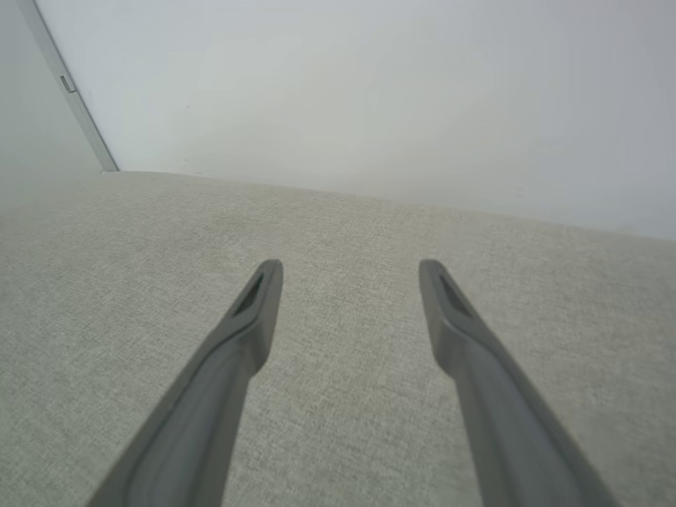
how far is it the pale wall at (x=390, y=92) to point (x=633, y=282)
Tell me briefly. My estimate is 13.9 in.
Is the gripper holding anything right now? No, there is nothing between its fingers.
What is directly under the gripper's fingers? A plain greyish-beige surface.
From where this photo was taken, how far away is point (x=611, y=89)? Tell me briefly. 13.3 in.
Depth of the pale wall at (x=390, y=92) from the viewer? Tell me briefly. The depth is 17.6 in.
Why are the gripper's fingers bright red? They're actually grey.
